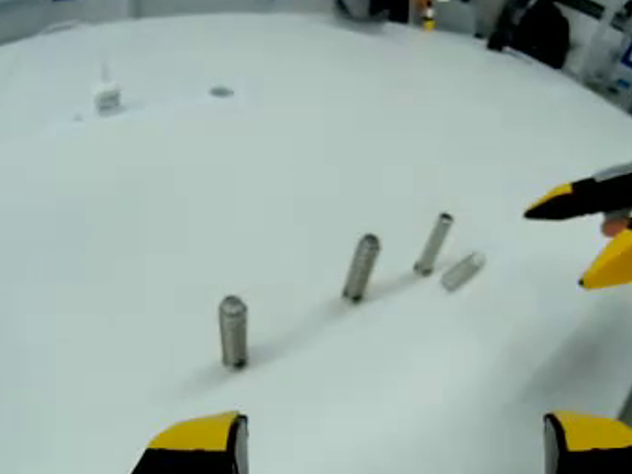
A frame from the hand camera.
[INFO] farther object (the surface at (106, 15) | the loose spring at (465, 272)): The surface at (106, 15)
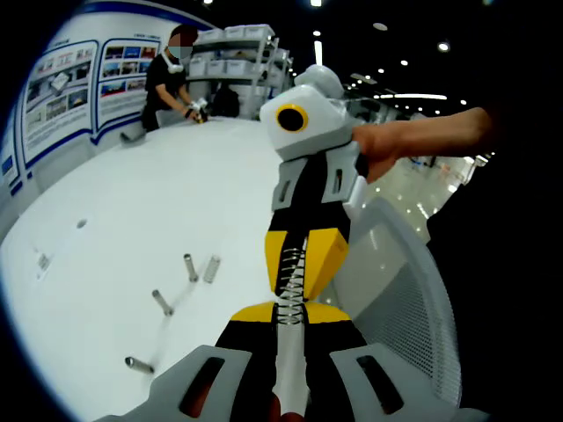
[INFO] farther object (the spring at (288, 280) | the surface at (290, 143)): The surface at (290, 143)
